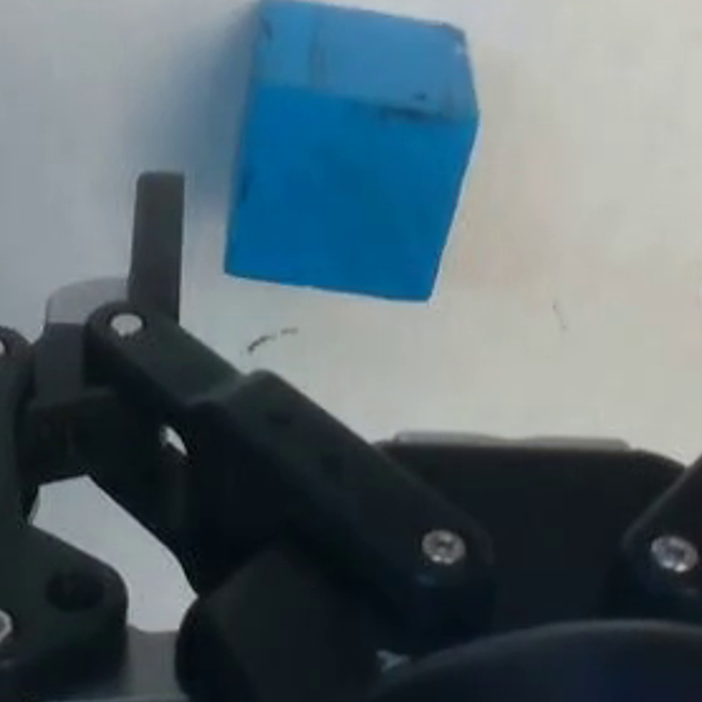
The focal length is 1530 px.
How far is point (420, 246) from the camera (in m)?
0.345
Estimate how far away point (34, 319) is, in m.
0.424
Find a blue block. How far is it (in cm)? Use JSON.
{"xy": [359, 114], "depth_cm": 32.9}
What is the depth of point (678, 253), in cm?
40.0
